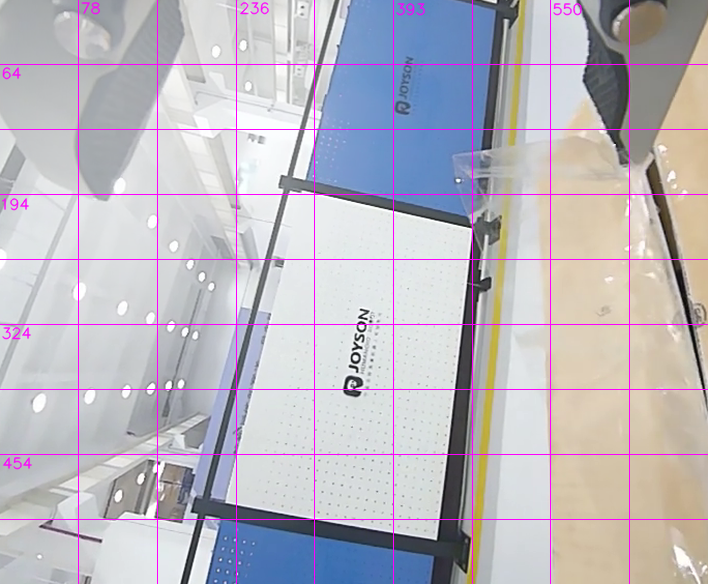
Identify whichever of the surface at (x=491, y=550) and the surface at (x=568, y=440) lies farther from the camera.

The surface at (x=491, y=550), by depth.

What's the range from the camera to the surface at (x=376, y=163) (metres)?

About 2.66 meters.

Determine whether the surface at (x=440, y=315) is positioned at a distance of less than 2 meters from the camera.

No.

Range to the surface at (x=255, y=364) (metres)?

2.41 meters or so.

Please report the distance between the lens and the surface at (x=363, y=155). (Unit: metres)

Looks like 2.66 meters.

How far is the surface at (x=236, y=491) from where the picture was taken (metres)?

Looks like 2.30 meters.

